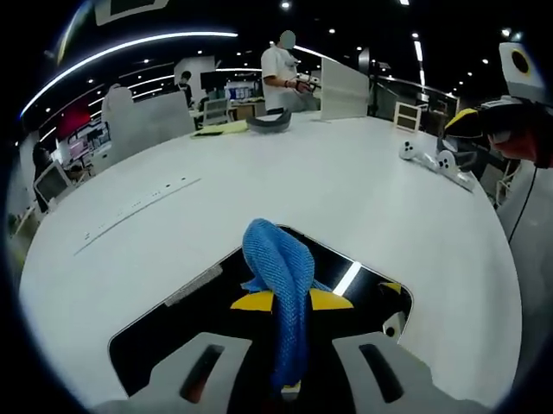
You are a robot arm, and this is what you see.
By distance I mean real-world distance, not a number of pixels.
distance from pixel (174, 147) to pixel (358, 197) is roughly 62 centimetres
The distance from the camera to pixel (312, 245) is 17 centimetres.
The estimated distance from pixel (278, 238) to pixel (386, 94) is 691 centimetres.
In this photo, of pixel (174, 147) and pixel (278, 238), the more distant one is pixel (174, 147).
Looking through the camera, pixel (358, 197) is about 25 centimetres away.
The distance from the camera to pixel (393, 92) comes out to 456 centimetres.
